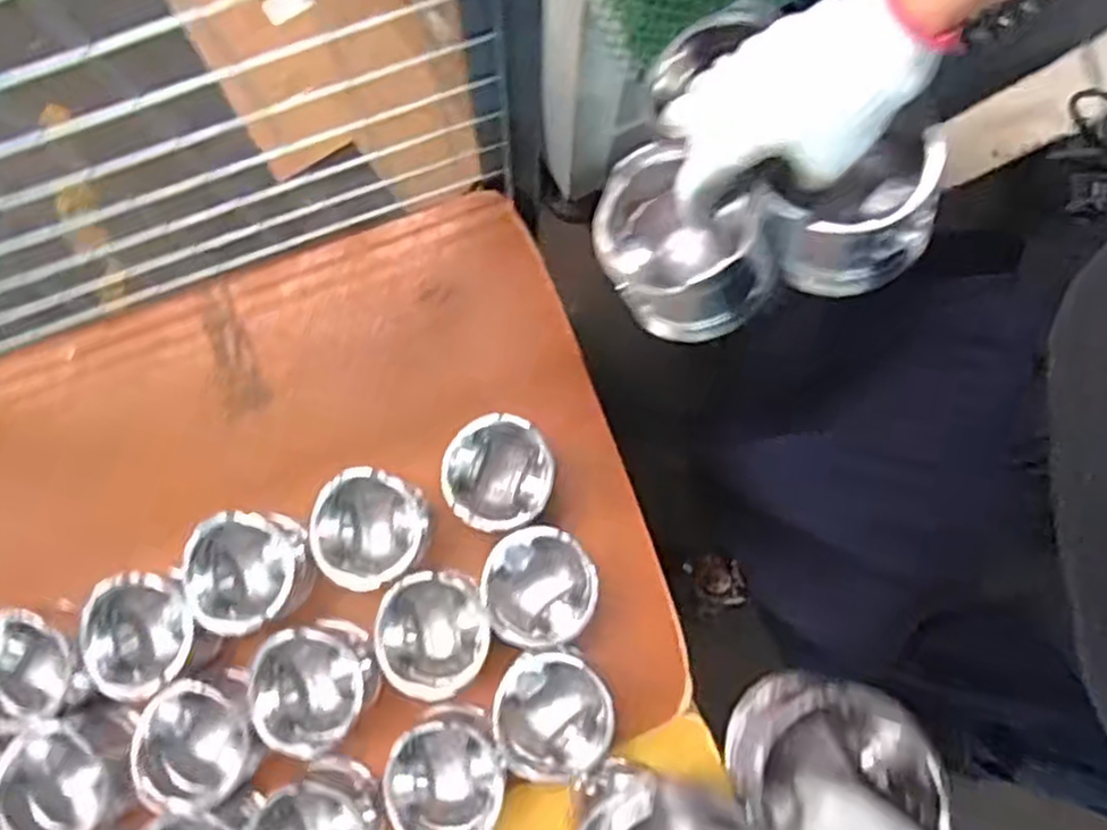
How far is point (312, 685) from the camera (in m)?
0.623
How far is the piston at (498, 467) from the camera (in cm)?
71.2
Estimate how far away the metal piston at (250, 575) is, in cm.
69.6
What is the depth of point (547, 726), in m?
0.622
